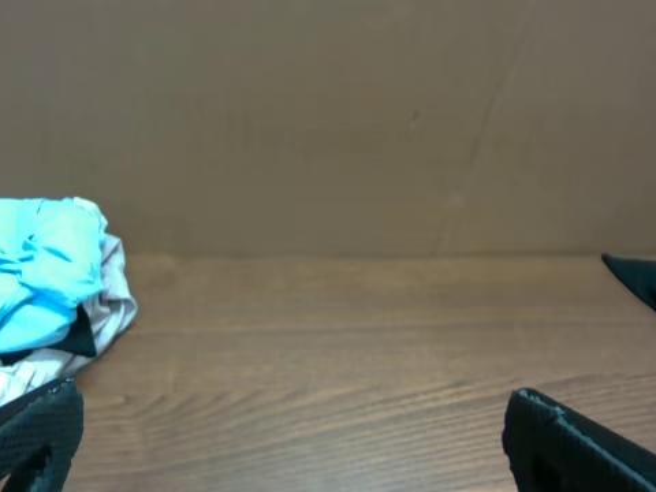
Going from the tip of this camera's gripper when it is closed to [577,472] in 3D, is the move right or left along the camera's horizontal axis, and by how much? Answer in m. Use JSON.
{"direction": "right", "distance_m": 0.049}

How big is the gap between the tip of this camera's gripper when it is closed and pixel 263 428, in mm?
365

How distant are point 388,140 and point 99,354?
1.431 ft

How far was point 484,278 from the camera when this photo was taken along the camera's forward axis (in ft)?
2.311

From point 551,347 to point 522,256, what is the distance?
22.7 cm

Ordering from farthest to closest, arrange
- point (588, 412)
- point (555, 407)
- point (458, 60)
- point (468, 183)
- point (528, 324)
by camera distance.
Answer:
point (468, 183), point (528, 324), point (458, 60), point (588, 412), point (555, 407)

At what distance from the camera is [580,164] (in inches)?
26.92

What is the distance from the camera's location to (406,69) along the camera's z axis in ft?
1.766

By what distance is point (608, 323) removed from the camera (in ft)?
2.135

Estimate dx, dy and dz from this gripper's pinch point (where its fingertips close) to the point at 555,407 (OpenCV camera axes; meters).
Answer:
(0.049, -0.005, -0.012)

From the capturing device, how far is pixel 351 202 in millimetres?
643

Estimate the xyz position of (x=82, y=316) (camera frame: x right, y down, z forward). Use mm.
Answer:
(-236, 68, 410)

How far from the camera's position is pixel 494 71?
0.564 m

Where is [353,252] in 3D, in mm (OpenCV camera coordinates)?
(38, 10, 701)

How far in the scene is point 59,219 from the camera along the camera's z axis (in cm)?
41.8

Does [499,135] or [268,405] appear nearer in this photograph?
[268,405]

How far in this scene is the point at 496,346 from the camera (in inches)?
22.60

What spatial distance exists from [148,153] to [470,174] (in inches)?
17.48

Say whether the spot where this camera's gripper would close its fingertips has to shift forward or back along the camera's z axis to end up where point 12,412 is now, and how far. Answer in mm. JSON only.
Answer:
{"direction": "back", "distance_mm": 24}

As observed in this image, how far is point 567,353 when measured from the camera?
584 mm

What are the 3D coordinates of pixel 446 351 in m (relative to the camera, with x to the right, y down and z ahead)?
(0.143, 0.129, 0.553)

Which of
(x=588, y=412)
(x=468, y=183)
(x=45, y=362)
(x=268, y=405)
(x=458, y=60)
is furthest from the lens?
(x=468, y=183)

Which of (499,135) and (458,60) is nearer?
(458,60)

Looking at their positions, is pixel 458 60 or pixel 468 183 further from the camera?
pixel 468 183

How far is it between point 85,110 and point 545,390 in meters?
0.620

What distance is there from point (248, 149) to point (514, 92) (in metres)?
0.351

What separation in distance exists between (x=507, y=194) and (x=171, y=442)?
0.570 m
